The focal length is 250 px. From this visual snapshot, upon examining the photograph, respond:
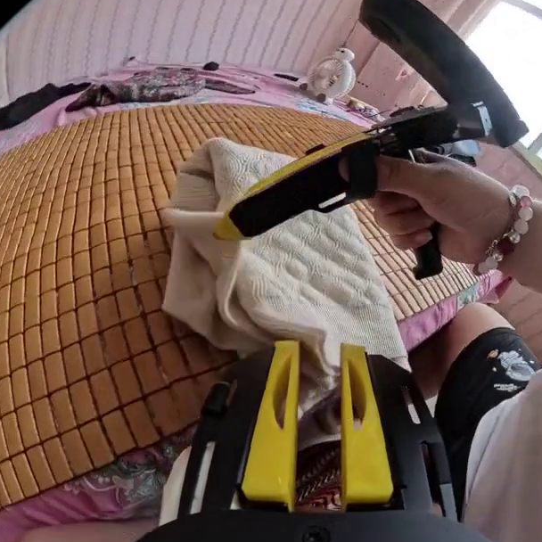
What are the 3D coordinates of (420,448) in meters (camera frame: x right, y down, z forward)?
(0.043, 0.051, 0.052)

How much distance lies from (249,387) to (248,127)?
628 millimetres

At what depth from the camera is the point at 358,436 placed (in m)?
0.060

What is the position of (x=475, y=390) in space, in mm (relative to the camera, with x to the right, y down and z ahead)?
(254, 136, 218)

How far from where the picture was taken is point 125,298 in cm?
22.6

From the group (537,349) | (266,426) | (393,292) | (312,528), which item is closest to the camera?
(312,528)

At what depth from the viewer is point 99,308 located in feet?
0.699

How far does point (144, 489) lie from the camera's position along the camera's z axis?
5.65 inches

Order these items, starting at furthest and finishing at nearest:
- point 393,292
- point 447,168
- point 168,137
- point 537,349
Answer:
point 537,349 → point 168,137 → point 393,292 → point 447,168

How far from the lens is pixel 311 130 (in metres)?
0.677

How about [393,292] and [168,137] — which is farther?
[168,137]

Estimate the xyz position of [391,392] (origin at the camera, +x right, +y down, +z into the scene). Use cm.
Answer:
(4.3, 4.3, 7.6)

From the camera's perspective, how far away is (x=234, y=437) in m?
0.066

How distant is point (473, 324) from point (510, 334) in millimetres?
69

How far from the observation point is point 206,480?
0.053 m

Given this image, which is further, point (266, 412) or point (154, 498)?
point (154, 498)

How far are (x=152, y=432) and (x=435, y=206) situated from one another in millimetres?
253

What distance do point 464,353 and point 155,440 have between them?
405 mm

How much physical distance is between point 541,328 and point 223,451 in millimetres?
1864

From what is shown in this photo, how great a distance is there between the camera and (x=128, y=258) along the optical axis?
258mm

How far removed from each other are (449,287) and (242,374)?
43.7 centimetres

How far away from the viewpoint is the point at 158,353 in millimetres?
198

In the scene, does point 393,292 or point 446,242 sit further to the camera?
point 393,292
